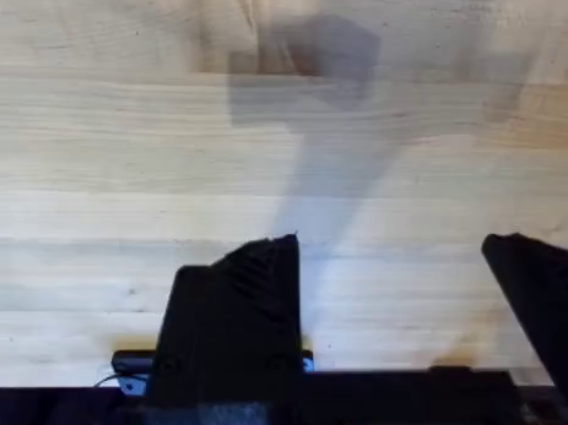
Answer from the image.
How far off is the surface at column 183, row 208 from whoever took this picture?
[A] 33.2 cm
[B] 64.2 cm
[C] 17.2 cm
[A]
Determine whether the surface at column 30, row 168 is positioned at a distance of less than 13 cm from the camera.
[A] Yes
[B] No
[B]
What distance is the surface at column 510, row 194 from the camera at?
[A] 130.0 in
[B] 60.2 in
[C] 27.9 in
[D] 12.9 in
[D]
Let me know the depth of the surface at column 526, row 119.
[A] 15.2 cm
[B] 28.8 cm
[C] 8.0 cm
[B]
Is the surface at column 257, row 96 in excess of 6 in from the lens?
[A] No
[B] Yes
[B]
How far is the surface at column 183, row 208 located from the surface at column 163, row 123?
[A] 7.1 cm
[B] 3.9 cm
[A]
